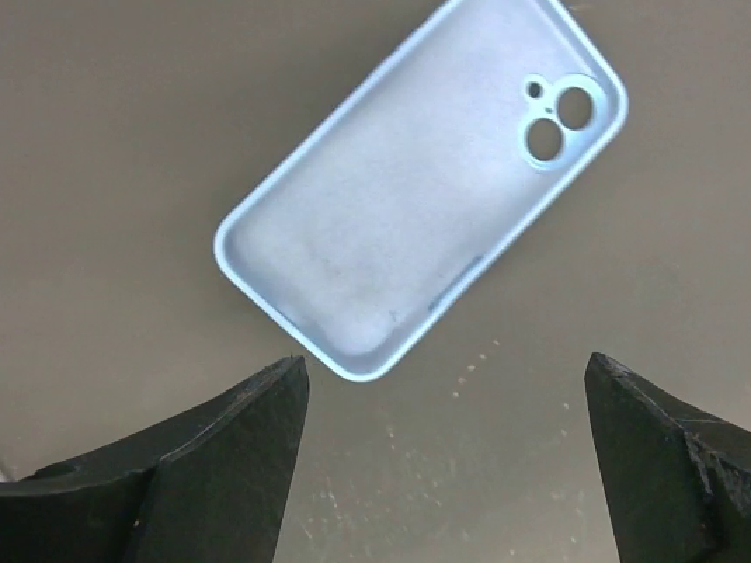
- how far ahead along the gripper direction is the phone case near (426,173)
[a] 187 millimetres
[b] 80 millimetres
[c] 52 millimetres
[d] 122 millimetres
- b
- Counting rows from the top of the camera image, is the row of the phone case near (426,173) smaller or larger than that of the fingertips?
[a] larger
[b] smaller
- b
